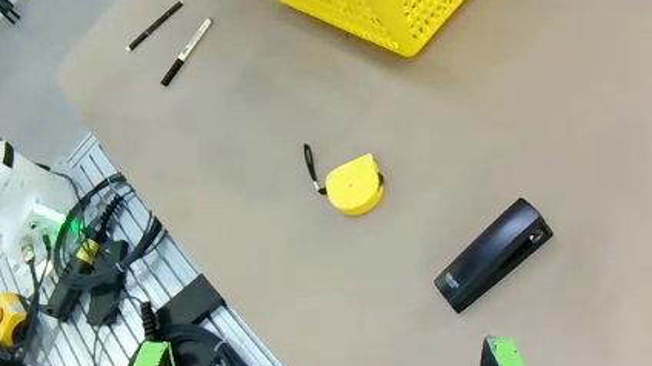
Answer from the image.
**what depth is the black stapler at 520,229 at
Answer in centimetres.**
Roughly 46.5 centimetres from the viewpoint.

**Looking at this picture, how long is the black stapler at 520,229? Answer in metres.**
0.112 metres or so.

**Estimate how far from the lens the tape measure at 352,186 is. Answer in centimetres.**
Estimated at 59.2 centimetres.

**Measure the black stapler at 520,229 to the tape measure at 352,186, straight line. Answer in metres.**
~0.193 metres

